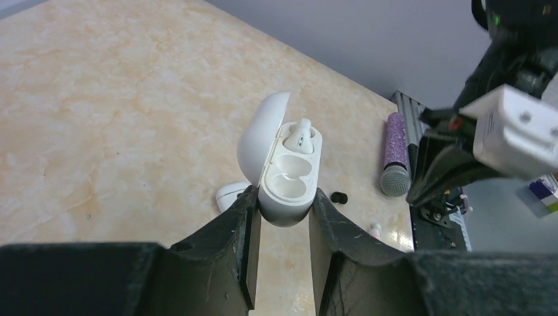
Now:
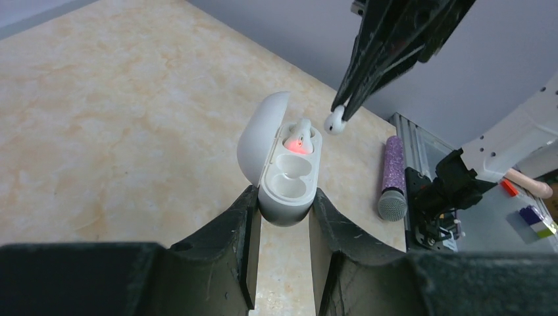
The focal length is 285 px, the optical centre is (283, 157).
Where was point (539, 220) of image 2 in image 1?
[550, 194]
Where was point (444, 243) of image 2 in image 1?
[451, 217]
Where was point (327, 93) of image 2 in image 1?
[324, 73]
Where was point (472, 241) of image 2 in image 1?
[480, 215]
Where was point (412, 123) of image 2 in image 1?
[414, 101]
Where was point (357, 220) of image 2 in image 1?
[359, 196]
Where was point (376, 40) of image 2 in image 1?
moved
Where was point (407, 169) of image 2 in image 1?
[410, 146]
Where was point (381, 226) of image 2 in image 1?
[384, 202]
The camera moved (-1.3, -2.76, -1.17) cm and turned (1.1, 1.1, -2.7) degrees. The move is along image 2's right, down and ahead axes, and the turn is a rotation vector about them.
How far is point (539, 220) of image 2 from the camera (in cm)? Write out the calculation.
In image 1: (550, 194)
Lens distortion: small
With the camera's turn undone = (550, 194) rotated by (-1.1, -1.1, 2.7) degrees = (539, 211)
Parallax in y = 211 - 220 = -9 px, too small to triangulate
Depth by eye ~ 75.3 cm
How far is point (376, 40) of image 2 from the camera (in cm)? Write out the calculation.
In image 1: it moved, so can't triangulate
Depth by eye ~ 18.3 cm
